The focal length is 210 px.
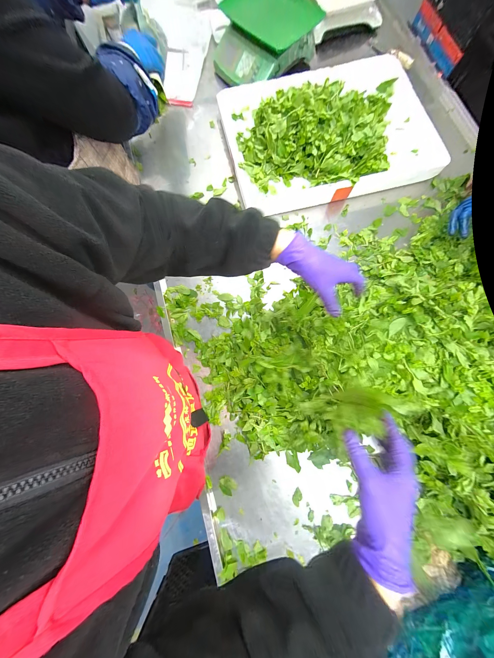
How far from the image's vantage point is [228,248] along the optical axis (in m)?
0.298

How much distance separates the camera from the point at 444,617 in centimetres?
37.2

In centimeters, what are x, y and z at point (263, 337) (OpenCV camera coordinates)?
(3.9, 2.1, 50.2)

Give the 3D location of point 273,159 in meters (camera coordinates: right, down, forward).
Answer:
(0.077, -0.488, 0.615)

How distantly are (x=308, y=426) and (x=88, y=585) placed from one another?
382 mm

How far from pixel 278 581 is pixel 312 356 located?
1.007ft

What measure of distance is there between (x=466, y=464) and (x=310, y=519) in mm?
329

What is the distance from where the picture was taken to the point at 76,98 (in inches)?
13.79

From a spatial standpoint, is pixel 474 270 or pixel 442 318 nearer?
pixel 442 318

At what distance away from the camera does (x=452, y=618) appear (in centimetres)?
36.7

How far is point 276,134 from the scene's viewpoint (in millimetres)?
602

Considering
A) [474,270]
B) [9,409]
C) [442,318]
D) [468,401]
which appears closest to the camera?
[9,409]

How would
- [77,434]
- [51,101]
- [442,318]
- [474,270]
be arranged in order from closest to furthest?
[77,434]
[51,101]
[442,318]
[474,270]

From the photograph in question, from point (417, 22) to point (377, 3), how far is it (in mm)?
673

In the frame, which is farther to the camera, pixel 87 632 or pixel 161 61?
pixel 161 61

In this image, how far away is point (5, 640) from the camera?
0.108 metres

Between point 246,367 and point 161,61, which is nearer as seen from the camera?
point 246,367

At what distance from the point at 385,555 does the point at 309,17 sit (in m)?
1.362

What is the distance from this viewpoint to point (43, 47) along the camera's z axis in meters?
0.295

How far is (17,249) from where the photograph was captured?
0.479 ft

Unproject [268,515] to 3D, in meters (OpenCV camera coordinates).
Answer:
(0.049, 0.424, 0.485)

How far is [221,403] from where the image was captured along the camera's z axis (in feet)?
1.728

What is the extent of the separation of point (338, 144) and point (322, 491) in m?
0.910
